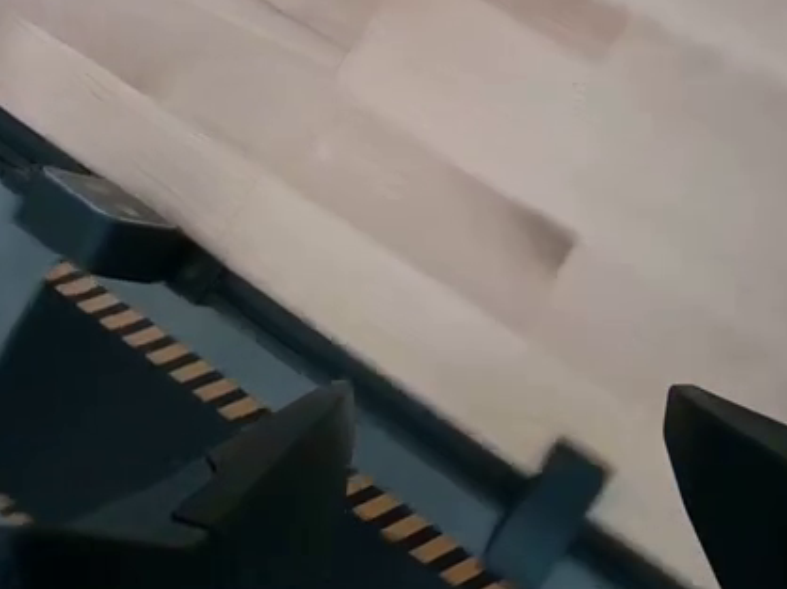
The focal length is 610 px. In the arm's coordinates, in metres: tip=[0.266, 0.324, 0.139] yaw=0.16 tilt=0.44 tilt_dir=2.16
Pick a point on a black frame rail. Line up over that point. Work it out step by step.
Black frame rail: pixel (6, 147)
Spot straight below the gripper: (548, 353)
Error right in the image: about -0.272 m
Error up in the image: about 0.100 m
Image right, in the arm's axes = (cos(yaw), sin(yaw)) = (cos(0.16), sin(0.16)) = (0.987, 0.159)
Image up, in the arm's axes = (-sin(yaw), cos(yaw)) = (-0.159, 0.987)
Move = error right * image right + error up * image up = -0.272 * (0.987, 0.159) + 0.100 * (-0.159, 0.987) = (-0.284, 0.055) m
Target = tip + move = (0.266, 0.324) + (-0.284, 0.055) = (-0.018, 0.379) m
Distance to move = sqrt((-0.284)^2 + 0.055^2) = 0.289 m
Already lined up (within 0.02 m)? 0.289 >= 0.02, so no
